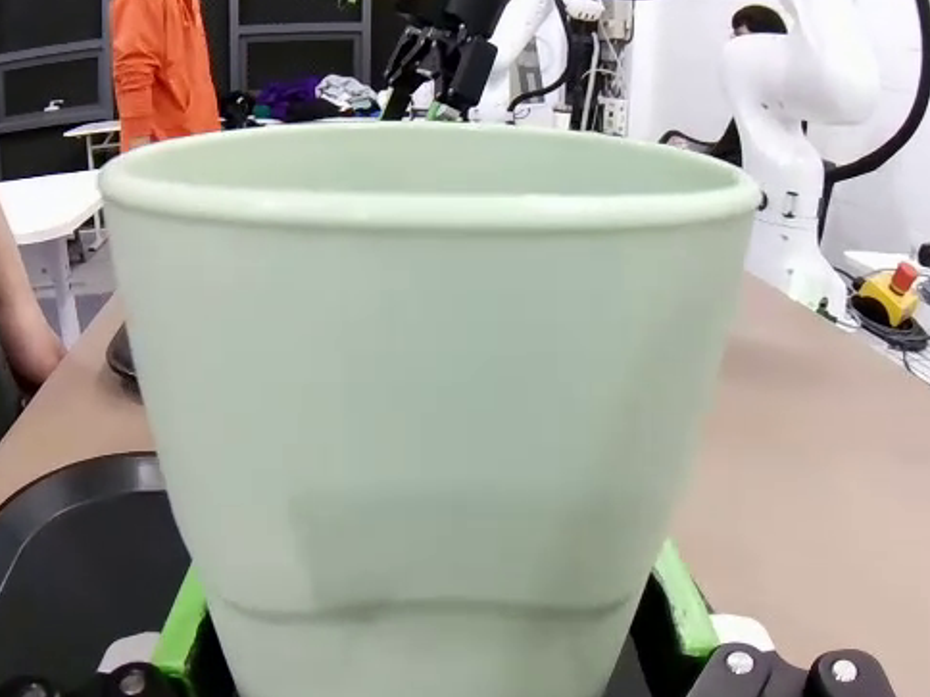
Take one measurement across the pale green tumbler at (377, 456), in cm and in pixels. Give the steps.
True size ≈ 6.2 cm
Opposite edges: (161, 462), (693, 449)
Size in pixels = sqrt((693 - 161)^2 + (462 - 449)^2) = 532 px
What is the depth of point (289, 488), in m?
0.066
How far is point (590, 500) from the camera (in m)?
0.069
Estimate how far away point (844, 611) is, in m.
0.220
